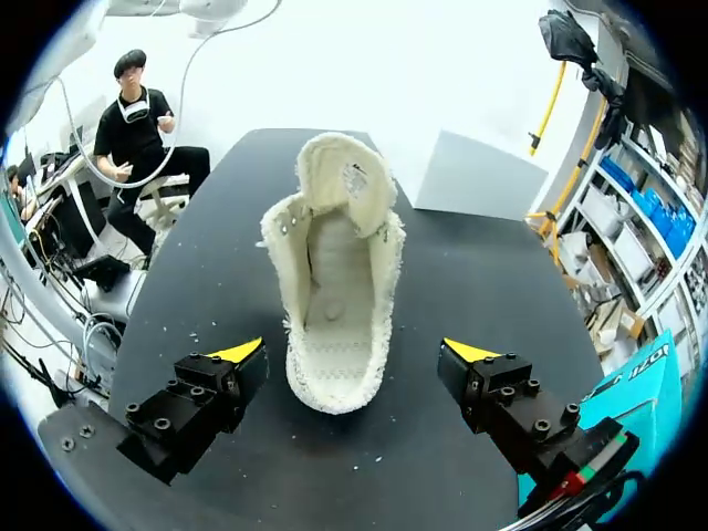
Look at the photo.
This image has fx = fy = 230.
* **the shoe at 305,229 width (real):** 8.4 centimeters
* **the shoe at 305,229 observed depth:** 21.3 centimeters
